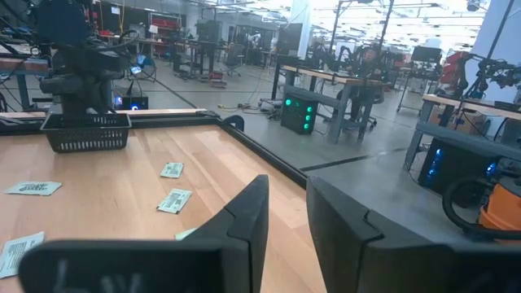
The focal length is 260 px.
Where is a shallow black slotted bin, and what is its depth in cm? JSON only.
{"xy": [93, 131], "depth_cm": 52.6}
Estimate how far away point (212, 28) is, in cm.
447.0
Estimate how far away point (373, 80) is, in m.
3.24
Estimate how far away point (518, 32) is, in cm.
276.4
